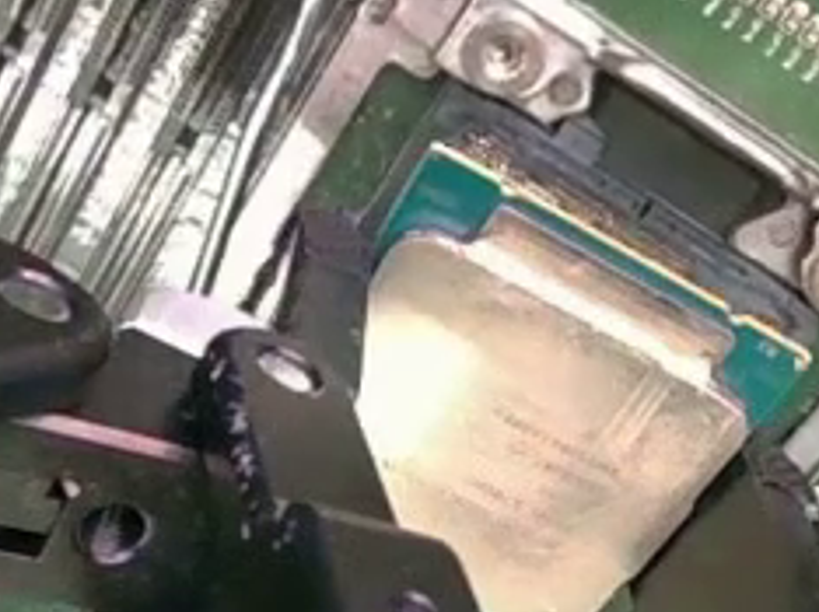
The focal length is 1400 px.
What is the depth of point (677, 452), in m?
0.145
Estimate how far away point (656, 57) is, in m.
0.149
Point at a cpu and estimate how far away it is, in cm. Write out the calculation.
Pixel: (547, 396)
Edge pixels: (378, 200), (688, 509)
Span in the image = √((688 − 378)² + (509 − 200)²) = 438 px
Real span ≈ 4.6 cm
Distance = focal length × real span / span in the image = 1400 × 4.6 / 438 = 14.7 cm
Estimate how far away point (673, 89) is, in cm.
14.7
